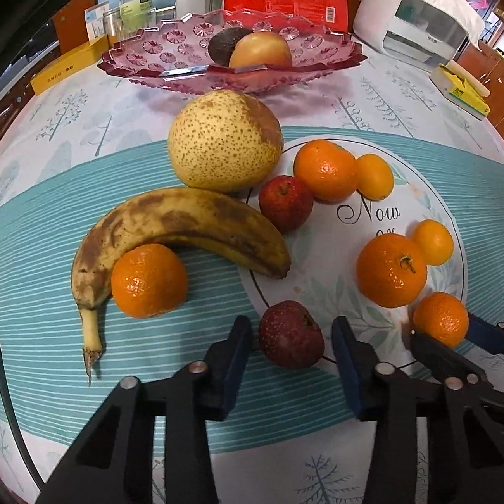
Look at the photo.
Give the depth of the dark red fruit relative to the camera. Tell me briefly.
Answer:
The depth at the dark red fruit is 4.1 inches.
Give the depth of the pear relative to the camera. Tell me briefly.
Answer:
The depth at the pear is 3.9 inches.
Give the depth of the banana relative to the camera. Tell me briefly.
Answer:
The depth at the banana is 4.5 inches.
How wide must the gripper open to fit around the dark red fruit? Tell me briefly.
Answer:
The dark red fruit is approximately 1.1 inches in width.
